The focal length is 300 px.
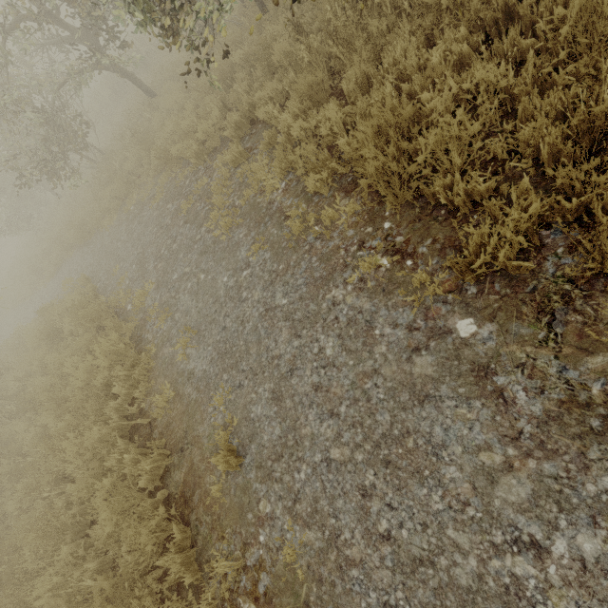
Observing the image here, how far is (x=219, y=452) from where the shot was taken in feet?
11.8

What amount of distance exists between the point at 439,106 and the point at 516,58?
992 millimetres

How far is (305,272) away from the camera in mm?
3867

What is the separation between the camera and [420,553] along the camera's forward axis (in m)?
2.09

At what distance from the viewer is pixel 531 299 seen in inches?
88.9

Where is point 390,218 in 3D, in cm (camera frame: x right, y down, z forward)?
(96, -95, 336)

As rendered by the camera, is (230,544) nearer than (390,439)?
No

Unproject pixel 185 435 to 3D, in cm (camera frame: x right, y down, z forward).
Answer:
(-159, 177, 408)

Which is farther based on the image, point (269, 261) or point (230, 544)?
point (269, 261)

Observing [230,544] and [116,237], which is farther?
[116,237]

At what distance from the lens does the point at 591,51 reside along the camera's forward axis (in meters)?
2.68

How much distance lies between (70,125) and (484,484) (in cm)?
1693

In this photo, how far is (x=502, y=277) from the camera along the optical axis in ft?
8.00

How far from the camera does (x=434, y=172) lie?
10.6 ft

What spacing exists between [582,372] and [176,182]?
9083mm

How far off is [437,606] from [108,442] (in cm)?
475

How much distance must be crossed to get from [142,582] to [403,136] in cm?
603

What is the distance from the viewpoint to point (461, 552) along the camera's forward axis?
1966 millimetres

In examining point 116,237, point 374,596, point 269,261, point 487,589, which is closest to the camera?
point 487,589

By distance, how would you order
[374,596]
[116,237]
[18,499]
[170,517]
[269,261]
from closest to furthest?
[374,596], [170,517], [269,261], [18,499], [116,237]

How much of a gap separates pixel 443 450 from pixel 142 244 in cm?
849

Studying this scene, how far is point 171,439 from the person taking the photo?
424cm

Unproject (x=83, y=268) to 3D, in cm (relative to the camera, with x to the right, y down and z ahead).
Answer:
(-822, -133, 1131)
